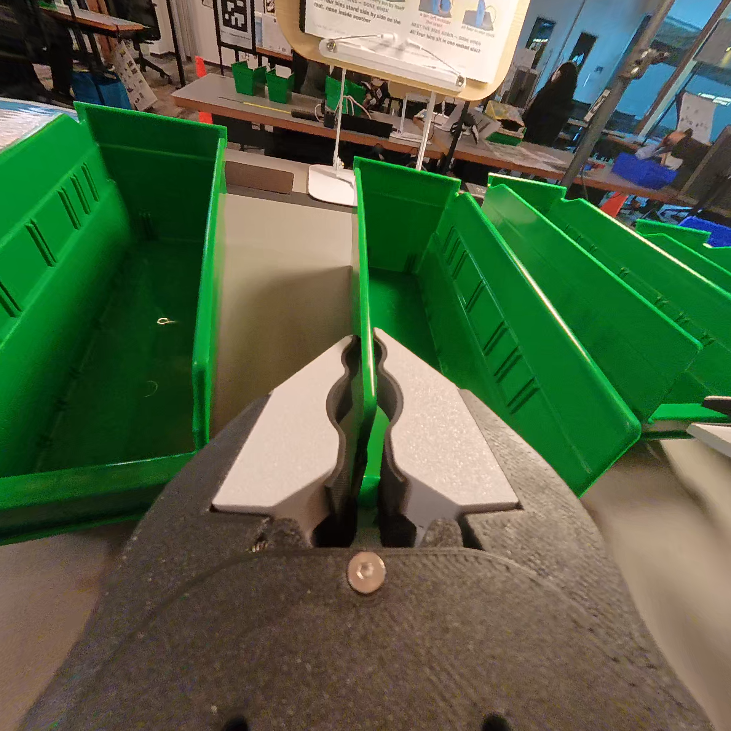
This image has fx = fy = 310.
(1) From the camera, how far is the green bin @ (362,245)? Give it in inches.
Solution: ~6.7 inches
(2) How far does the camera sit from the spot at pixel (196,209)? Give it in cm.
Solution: ~28.9 centimeters
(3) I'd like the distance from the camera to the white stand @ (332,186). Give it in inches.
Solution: ~19.7 inches
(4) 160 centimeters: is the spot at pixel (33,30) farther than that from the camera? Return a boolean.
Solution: true
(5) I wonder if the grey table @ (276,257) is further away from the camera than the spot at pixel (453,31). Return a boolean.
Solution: false
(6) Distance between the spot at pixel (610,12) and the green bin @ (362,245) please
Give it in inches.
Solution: ~330.5 inches
